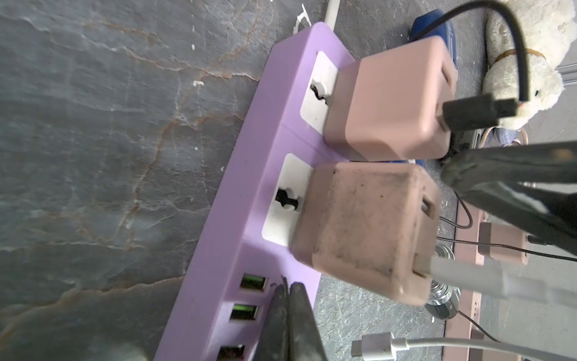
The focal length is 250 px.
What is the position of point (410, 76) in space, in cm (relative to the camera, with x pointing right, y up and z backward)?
(4.5, 3.6, -8.8)

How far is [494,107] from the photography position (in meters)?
0.08

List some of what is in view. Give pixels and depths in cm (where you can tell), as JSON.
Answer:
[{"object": "white cable", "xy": [508, 286]}, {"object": "black cable", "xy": [520, 40]}, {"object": "pink adapter", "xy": [386, 100], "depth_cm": 9.1}, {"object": "purple power strip", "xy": [242, 187], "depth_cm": 9.8}]

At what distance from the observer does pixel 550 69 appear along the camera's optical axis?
0.41 meters

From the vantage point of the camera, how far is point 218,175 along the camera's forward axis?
113 millimetres

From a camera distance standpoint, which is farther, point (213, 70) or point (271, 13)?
point (271, 13)

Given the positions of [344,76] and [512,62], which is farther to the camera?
[512,62]

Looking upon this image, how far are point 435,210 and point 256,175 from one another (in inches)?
2.52

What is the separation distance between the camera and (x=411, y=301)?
7.7 centimetres

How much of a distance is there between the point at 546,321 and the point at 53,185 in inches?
35.14

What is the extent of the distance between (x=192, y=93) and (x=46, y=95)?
4.6cm

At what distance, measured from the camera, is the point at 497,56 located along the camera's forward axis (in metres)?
0.46

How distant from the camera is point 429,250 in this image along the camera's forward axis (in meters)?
0.08

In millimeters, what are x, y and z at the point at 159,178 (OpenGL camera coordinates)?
(-51, 1, -97)

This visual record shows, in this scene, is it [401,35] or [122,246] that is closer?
[122,246]

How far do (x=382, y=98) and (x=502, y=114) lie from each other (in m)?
0.04

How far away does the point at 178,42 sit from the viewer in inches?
3.87

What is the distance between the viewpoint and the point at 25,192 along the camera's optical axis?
0.07 metres
